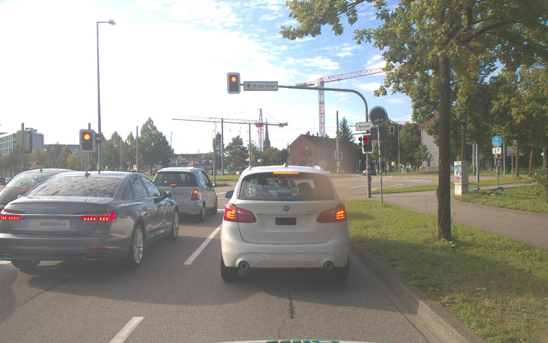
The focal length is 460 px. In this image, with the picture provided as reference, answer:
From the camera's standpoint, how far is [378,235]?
30.8 feet

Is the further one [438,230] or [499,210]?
[499,210]

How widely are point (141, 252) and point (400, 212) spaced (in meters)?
8.65

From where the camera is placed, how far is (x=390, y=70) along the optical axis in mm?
10215

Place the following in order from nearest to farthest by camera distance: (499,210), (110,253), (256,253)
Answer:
(256,253)
(110,253)
(499,210)

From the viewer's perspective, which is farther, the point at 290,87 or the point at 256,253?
the point at 290,87

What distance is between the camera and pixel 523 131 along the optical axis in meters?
37.3

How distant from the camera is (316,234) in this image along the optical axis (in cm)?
583

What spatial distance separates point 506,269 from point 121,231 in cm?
536

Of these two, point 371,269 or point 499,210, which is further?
point 499,210

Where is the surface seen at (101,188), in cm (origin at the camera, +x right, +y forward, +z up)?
(-247, 643, -26)

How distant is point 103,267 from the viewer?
6.34 m

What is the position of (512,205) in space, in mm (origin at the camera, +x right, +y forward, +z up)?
(7467, 14730, -1133)

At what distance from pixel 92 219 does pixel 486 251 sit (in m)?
6.04

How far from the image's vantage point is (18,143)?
20750 millimetres

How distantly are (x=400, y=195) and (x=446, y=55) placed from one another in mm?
16268

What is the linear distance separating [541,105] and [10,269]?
37.8ft

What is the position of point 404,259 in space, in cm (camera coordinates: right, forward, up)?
(190, 697, -130)

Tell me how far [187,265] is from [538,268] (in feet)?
16.8

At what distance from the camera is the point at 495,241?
8185 mm

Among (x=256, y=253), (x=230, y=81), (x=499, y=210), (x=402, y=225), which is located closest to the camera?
(x=256, y=253)

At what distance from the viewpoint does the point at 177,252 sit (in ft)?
28.1

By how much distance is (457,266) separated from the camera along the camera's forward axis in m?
6.34
